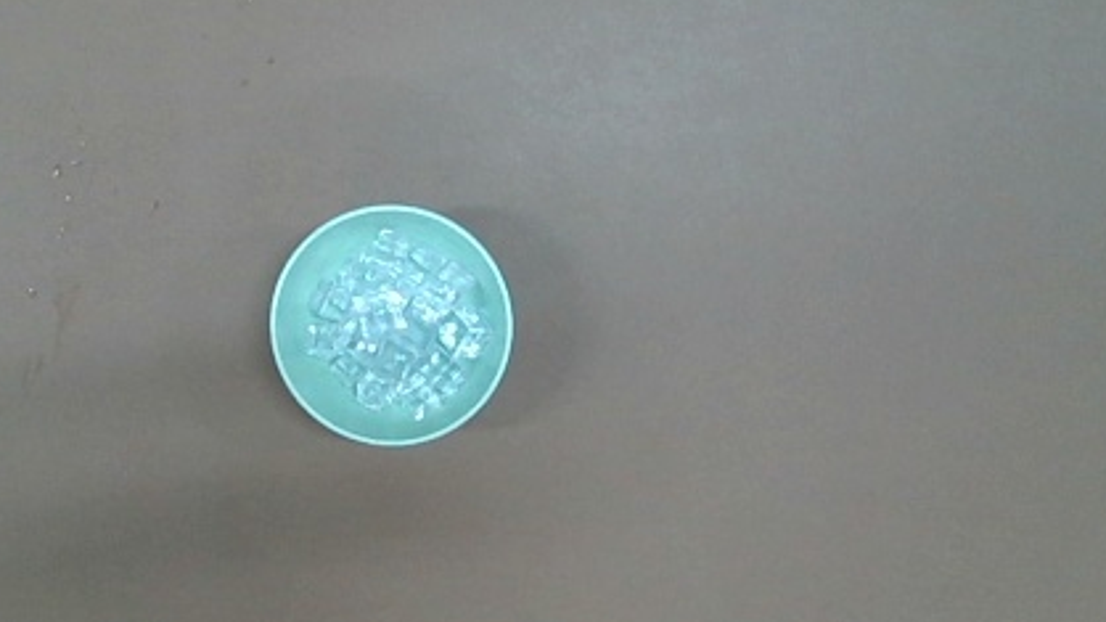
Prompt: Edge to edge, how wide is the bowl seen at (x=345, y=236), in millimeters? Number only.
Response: 136

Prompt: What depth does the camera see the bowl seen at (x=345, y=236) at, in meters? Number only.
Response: 0.579

